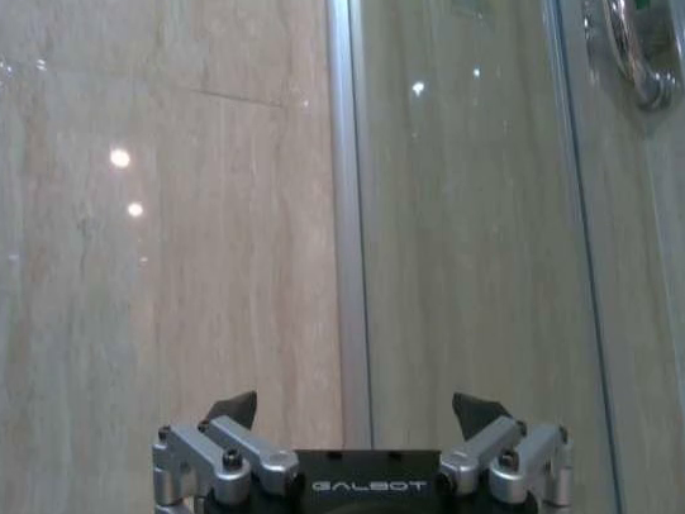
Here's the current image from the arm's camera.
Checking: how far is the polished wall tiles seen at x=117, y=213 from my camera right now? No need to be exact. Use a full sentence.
In camera coordinates, the polished wall tiles seen at x=117, y=213 has a depth of 54 cm.

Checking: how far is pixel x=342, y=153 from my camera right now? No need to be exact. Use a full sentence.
In camera coordinates, pixel x=342, y=153 has a depth of 67 cm.

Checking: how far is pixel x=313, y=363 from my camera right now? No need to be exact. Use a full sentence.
In camera coordinates, pixel x=313, y=363 has a depth of 62 cm.

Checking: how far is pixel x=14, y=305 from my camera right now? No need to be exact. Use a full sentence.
In camera coordinates, pixel x=14, y=305 has a depth of 48 cm.

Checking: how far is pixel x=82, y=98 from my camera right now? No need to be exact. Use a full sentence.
In camera coordinates, pixel x=82, y=98 has a depth of 54 cm.

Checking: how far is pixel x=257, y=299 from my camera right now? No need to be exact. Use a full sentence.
In camera coordinates, pixel x=257, y=299 has a depth of 60 cm.

